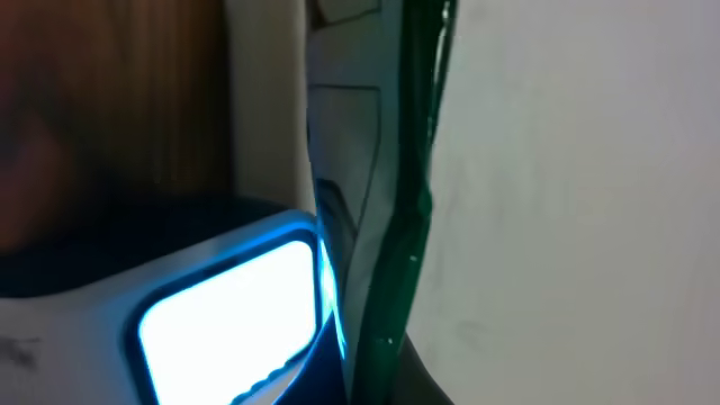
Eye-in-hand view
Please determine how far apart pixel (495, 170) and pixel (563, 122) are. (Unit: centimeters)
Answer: That's roughly 3.5 centimeters.
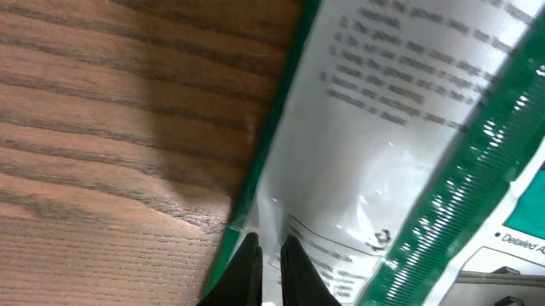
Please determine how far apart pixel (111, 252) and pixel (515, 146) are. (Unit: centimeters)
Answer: That's roughly 15.4 centimeters.
